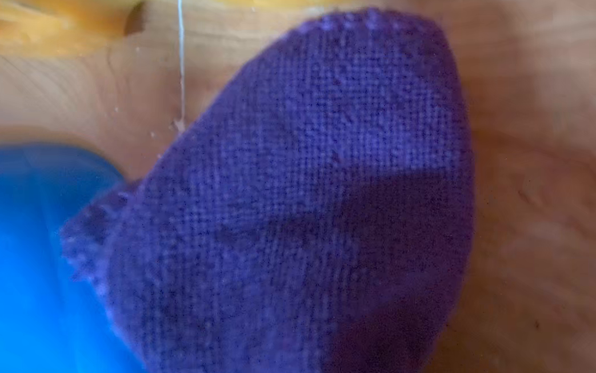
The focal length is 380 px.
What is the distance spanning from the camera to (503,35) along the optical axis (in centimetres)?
7.7

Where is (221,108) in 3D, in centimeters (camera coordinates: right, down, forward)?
(-1.3, -1.3, 7.3)

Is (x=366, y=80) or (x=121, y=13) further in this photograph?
(x=121, y=13)

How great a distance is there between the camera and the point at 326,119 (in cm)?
6.9

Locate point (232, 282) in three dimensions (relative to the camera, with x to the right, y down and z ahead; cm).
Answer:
(-1.0, 1.4, 6.6)

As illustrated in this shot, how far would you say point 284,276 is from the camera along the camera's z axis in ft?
0.213

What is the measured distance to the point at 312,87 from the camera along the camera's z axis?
0.070 m

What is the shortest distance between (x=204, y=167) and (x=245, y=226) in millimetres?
12

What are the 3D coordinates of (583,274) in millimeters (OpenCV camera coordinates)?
(62, 18, 73)

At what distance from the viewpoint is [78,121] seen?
21.4 cm

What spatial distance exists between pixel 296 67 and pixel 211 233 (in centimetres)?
3.1

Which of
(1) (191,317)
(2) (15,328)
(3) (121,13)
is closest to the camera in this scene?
(1) (191,317)

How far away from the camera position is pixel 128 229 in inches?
2.77

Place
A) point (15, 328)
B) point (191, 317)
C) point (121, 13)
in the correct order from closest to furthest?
point (191, 317)
point (15, 328)
point (121, 13)

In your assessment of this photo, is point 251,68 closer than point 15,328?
Yes

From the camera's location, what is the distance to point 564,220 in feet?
0.243

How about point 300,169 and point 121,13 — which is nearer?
point 300,169

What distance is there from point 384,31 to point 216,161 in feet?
0.121

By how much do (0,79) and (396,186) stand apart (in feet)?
0.930

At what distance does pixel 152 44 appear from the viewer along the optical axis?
0.167 m

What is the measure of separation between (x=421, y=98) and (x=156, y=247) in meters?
0.051

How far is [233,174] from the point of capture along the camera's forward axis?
69mm
